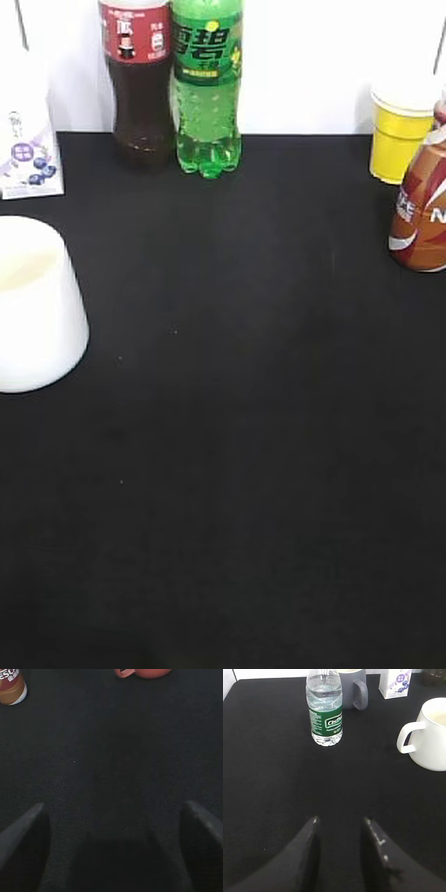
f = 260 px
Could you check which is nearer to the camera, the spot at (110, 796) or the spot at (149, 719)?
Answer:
spot at (110, 796)
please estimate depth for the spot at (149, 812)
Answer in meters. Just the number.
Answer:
0.231
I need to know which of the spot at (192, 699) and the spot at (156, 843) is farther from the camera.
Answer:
spot at (192, 699)
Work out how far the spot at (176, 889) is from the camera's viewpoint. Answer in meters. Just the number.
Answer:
0.192
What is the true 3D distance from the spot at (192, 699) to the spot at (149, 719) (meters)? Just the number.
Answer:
0.061
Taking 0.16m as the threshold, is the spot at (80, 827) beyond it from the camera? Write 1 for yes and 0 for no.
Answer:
1
